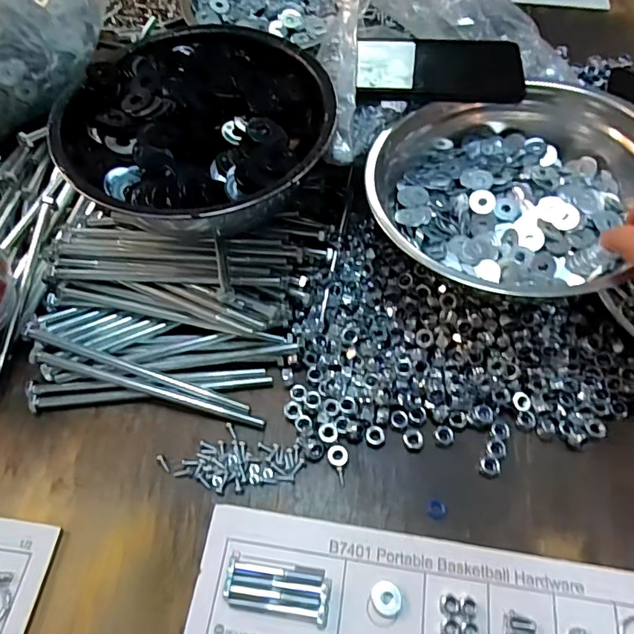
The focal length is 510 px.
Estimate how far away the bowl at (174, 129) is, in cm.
46.4
